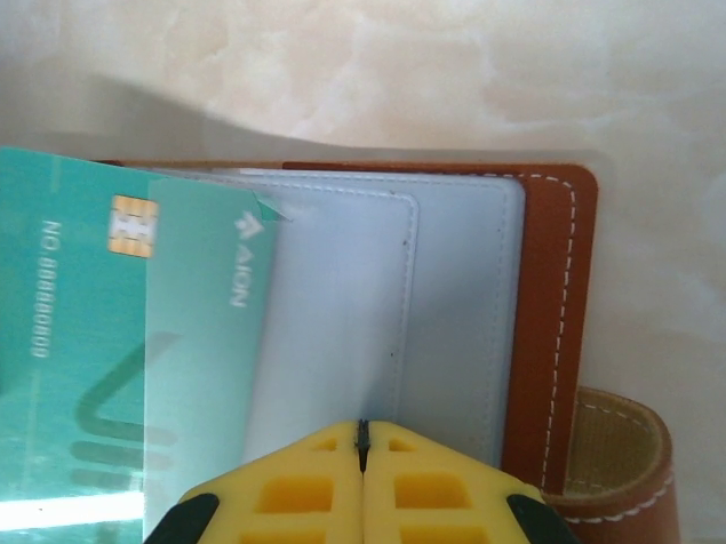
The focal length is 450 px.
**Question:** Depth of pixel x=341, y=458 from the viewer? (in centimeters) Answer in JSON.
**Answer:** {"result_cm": 7.3}

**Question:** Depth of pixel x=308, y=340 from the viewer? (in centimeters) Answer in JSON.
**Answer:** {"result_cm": 8.9}

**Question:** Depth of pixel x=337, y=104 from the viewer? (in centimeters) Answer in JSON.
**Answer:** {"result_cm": 9.1}

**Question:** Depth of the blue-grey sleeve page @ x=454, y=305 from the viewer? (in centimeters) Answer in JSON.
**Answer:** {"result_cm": 8.1}

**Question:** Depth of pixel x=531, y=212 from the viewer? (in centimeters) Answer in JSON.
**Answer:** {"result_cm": 7.7}

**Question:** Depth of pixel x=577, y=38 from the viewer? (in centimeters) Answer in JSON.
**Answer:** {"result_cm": 7.6}

